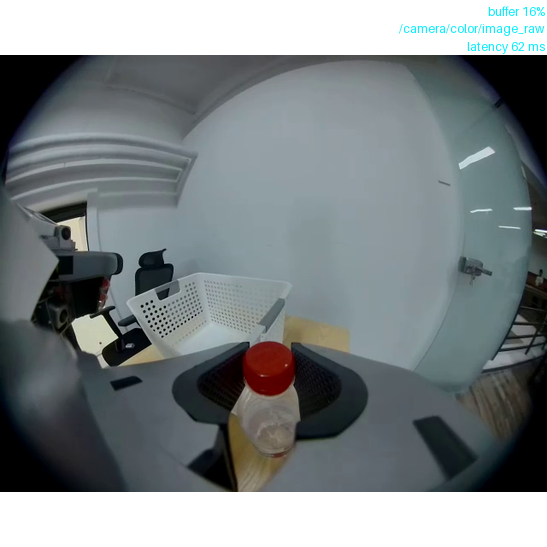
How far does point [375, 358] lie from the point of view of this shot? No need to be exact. roughly 29 in
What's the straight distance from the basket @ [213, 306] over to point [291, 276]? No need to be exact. roughly 22 in
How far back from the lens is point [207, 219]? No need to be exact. roughly 45 in
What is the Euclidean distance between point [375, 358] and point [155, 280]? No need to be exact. roughly 79 in
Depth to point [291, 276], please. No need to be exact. roughly 35 in
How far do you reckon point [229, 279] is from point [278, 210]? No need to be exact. roughly 25 in
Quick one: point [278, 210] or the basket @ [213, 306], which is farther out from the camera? point [278, 210]
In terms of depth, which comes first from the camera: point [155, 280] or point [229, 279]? point [229, 279]
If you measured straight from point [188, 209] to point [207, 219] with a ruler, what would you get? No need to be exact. roughly 17 in
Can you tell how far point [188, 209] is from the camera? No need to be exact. roughly 50 in
